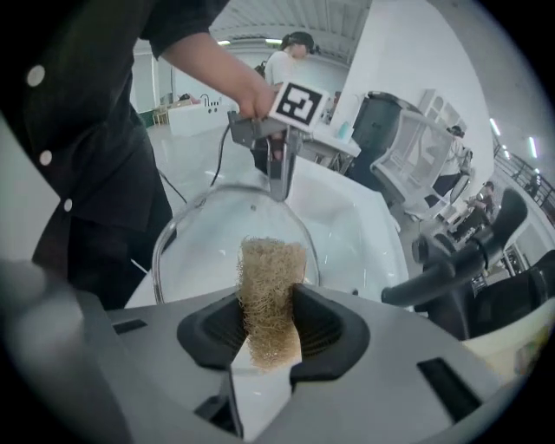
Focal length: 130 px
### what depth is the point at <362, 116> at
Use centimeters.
102

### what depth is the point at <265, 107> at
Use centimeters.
16

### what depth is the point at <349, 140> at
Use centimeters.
87

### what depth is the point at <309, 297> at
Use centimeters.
8

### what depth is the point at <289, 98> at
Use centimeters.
14

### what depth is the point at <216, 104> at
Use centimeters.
248

